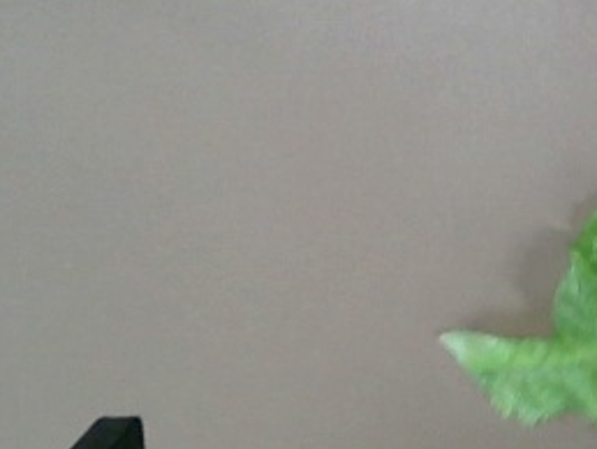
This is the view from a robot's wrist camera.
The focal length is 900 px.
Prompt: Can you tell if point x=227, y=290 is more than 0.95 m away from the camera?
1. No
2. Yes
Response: 1.

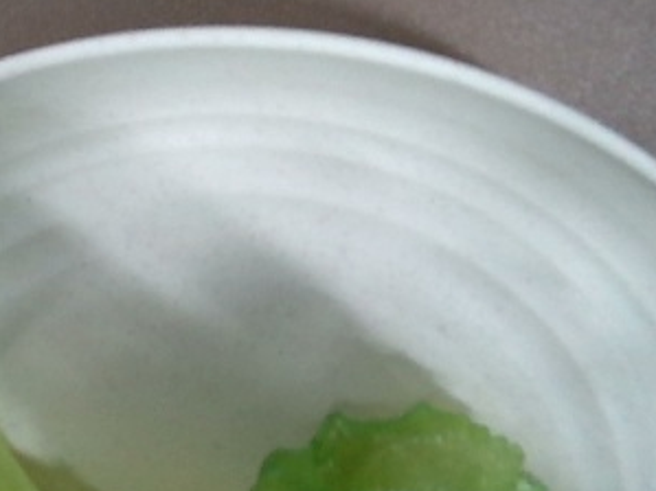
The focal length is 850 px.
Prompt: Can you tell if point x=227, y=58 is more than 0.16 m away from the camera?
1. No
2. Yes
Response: 1.

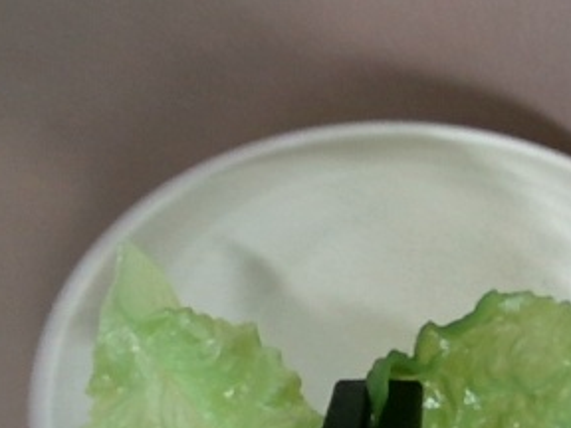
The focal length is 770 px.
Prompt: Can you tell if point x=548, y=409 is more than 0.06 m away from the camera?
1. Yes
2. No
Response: 1.

